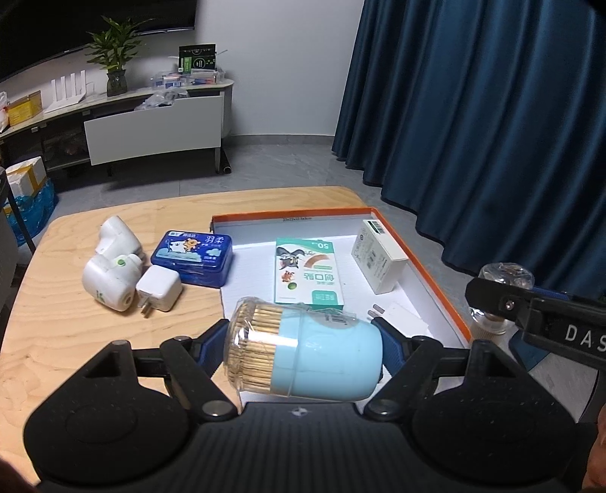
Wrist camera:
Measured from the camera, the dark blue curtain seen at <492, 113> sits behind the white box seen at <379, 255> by 39.4 cm.
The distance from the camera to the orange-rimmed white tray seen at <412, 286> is 32.8 cm.
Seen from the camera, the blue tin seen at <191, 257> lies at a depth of 29.4 cm.
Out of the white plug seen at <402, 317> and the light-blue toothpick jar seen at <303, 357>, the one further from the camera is the white plug.
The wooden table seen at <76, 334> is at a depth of 22.6 cm.
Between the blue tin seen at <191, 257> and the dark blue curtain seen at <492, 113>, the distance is 101.3 cm.
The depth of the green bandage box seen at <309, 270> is 30.2 cm.
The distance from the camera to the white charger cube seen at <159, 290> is 26.1 cm.
